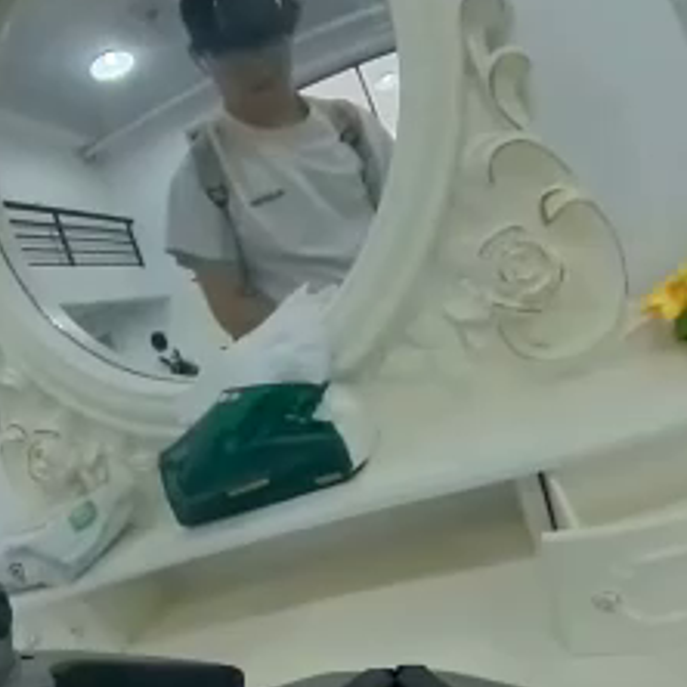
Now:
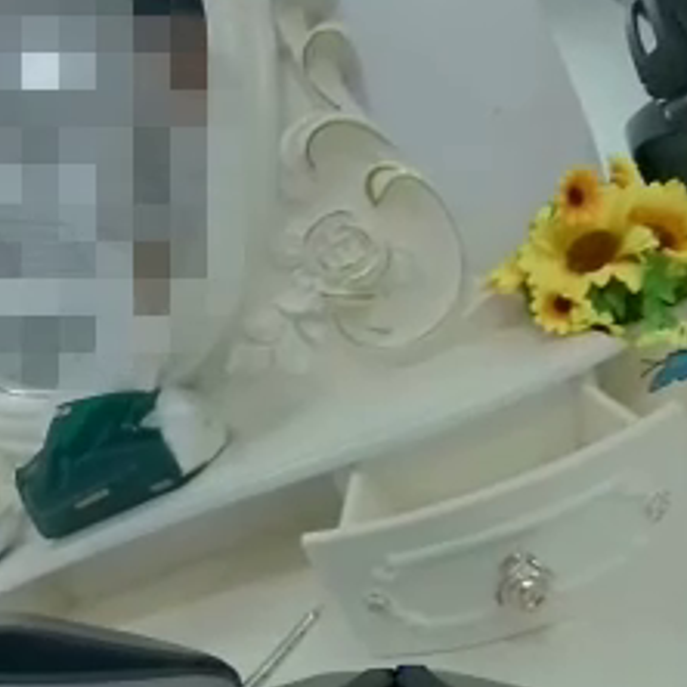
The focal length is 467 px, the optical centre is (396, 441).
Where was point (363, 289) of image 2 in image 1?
[533, 303]
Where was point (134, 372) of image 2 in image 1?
[305, 364]
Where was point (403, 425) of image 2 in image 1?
[604, 437]
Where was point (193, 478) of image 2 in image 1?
[358, 473]
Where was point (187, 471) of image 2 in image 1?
[355, 467]
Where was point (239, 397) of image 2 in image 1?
[392, 398]
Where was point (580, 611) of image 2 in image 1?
out of view
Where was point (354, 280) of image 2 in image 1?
[527, 293]
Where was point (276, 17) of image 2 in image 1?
[465, 34]
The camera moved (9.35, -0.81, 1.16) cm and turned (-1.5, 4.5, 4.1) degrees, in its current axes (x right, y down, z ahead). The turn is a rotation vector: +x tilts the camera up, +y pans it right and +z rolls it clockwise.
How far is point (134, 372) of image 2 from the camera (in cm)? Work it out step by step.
Same point in image 1: (305, 364)
Lens distortion: too large to triangulate
Depth by eye ≈ 31.8 cm
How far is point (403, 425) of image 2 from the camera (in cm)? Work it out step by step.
Same point in image 1: (604, 437)
Lens distortion: too large to triangulate
Depth by eye ≈ 25.1 cm
